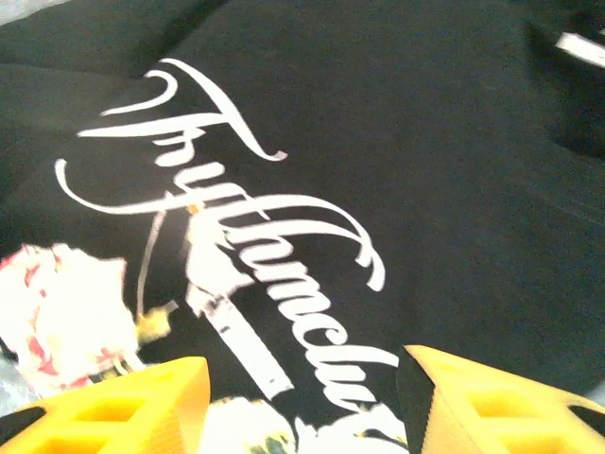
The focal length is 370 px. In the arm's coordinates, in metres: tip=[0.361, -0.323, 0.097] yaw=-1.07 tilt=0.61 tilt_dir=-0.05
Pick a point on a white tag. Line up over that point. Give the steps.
White tag: pixel (221, 312)
Going straight down, the gripper lands at: (253, 321)
Error right in the picture ≈ -0.011 m
Error up in the picture ≈ 0.004 m
Picture right, in the arm's axes = (cos(yaw), sin(yaw)) = (cos(-1.07), sin(-1.07)) = (0.480, -0.877)
Picture up, in the arm's axes = (-sin(yaw), cos(yaw)) = (0.877, 0.480)
Move = error right * picture right + error up * picture up = -0.011 * (0.480, -0.877) + 0.004 * (0.877, 0.480) = (-0.002, 0.012) m
Target = tip + move = (0.361, -0.323) + (-0.002, 0.012) = (0.359, -0.311) m
Distance to move = sqrt((-0.002)^2 + 0.012^2) = 0.012 m
Lined up before the move (within 0.02 m)? 0.012 < 0.02, so yes
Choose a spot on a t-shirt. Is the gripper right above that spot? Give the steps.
T-shirt: pixel (345, 184)
Going straight down, the gripper lands at: (253, 321)
Error right in the picture ≈ 0.039 m
Error up in the picture ≈ 0.056 m
Picture right, in the arm's axes = (cos(yaw), sin(yaw)) = (cos(-1.07), sin(-1.07)) = (0.480, -0.877)
Picture up, in the arm's axes = (-sin(yaw), cos(yaw)) = (0.877, 0.480)
Move = error right * picture right + error up * picture up = 0.039 * (0.480, -0.877) + 0.056 * (0.877, 0.480) = (0.068, -0.007) m
Target = tip + move = (0.361, -0.323) + (0.068, -0.007) = (0.429, -0.330) m
Distance to move = sqrt(0.068^2 + (-0.007)^2) = 0.068 m
Lined up (within 0.02 m)? 0.068 >= 0.02, so no
